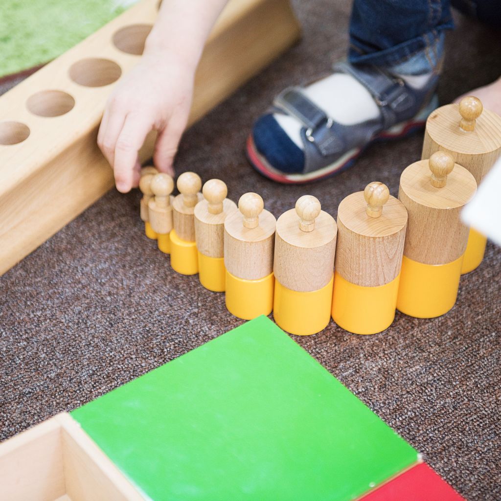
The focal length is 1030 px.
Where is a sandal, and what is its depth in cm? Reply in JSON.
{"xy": [333, 134], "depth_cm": 82.6}
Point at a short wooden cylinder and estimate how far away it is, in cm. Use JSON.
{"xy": [435, 213], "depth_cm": 66.5}
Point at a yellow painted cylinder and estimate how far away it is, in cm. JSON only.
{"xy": [363, 306], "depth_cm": 70.2}
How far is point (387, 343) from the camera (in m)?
0.718
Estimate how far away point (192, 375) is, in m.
0.636
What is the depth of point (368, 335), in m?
0.723
